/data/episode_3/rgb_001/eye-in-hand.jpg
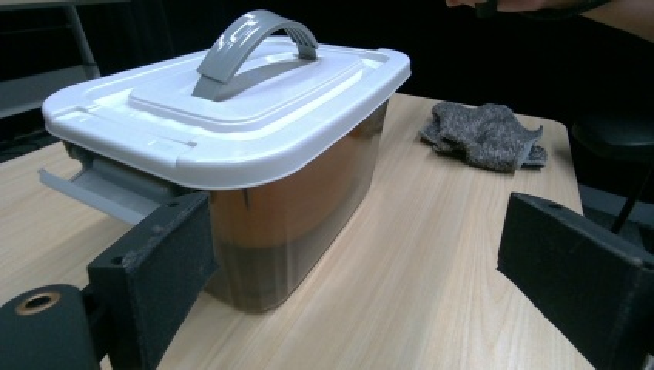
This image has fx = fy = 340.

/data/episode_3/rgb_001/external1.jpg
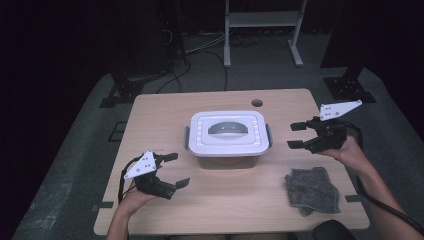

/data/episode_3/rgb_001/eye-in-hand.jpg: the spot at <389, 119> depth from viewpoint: 50.7 cm
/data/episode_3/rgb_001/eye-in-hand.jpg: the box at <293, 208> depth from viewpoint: 19.5 cm
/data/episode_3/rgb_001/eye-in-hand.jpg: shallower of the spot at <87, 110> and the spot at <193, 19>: the spot at <87, 110>
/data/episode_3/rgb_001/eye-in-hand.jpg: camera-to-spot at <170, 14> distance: 151.2 cm
